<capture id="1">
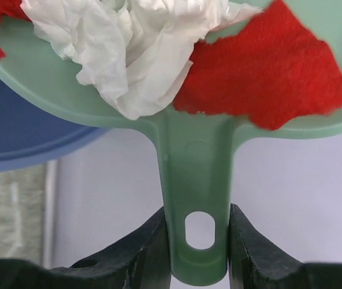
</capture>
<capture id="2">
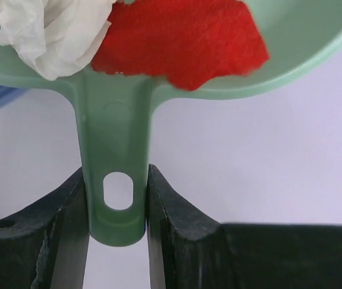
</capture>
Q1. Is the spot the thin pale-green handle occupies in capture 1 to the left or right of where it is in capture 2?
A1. Right.

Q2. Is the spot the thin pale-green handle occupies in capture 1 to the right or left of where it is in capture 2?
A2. Right.

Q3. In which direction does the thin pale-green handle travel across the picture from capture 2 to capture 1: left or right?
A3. Right.

